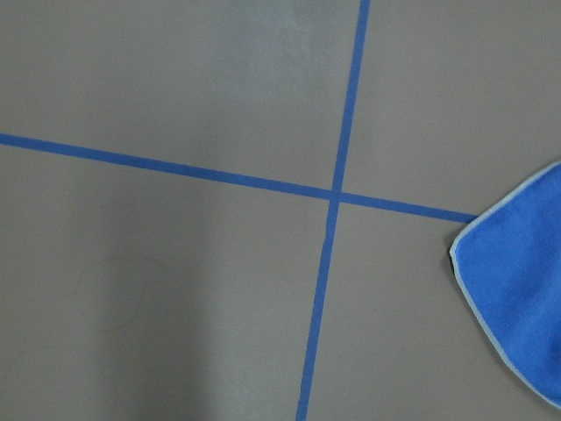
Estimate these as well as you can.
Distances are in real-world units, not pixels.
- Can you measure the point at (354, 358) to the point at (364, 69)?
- 28.7 cm
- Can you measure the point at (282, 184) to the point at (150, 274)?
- 15.3 cm
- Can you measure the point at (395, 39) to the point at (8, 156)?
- 39.4 cm
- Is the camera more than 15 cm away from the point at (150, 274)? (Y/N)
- Y
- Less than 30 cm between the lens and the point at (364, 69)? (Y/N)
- N
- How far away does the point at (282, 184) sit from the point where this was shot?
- 39.8 cm
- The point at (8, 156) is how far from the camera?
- 37.9 cm
